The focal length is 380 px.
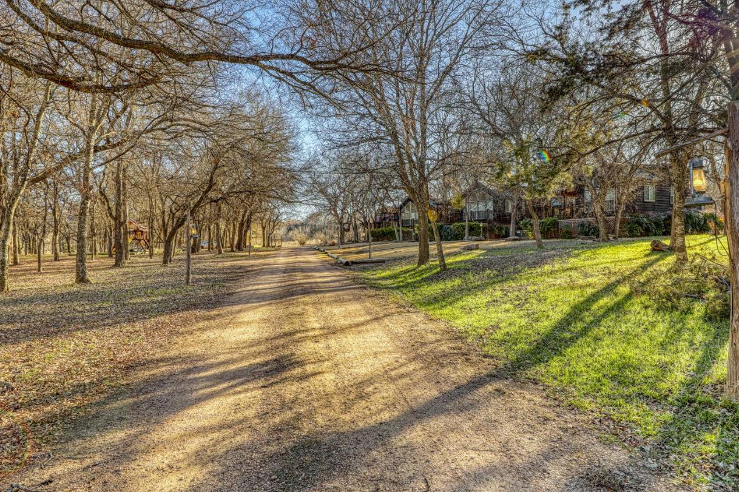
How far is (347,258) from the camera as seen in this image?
87.9ft

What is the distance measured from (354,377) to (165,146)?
8876 millimetres

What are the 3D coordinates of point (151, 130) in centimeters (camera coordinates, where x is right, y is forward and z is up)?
(-576, 1006, 305)

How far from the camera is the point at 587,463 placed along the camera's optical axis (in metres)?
3.05

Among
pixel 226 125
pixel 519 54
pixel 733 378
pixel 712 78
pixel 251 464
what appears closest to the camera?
pixel 251 464

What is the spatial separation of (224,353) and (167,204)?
33.2 m

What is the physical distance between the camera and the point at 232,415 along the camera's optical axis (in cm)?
384

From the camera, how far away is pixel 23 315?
8.59 meters

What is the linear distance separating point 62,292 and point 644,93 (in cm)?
1605

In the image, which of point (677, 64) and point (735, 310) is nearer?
point (735, 310)

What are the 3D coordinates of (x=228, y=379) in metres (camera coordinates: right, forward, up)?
(-1.80, 4.85, -1.70)

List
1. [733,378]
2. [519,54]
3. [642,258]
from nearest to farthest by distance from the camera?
[733,378], [519,54], [642,258]

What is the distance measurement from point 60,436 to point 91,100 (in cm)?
1032

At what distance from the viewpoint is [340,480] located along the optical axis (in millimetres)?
2814

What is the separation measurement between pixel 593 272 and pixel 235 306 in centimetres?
932

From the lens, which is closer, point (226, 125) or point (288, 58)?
point (288, 58)

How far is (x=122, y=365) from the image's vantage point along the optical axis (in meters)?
5.48

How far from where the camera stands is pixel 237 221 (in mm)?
43993

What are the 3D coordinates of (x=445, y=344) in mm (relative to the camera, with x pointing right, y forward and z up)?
(1247, 6363, -1640)

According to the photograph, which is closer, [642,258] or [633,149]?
[633,149]

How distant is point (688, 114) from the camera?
5548 mm

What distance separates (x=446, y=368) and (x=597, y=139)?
478 cm

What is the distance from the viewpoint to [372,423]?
12.1 feet
